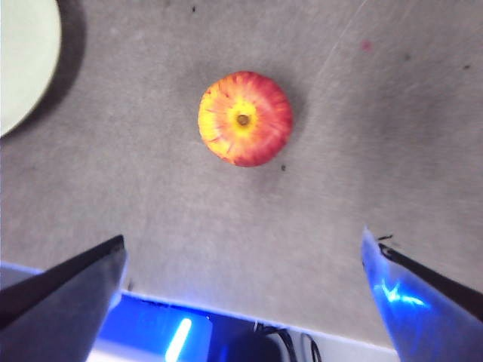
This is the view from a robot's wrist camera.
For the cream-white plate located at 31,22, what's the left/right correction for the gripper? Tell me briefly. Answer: Just about 19.5cm to the left.
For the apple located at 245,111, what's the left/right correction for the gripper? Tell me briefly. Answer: Just about 0.1cm to the left.
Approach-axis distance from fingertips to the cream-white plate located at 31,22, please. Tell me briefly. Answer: 22.4cm.
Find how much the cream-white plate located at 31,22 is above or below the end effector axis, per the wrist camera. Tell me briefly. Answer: Estimate: 9.5cm up.
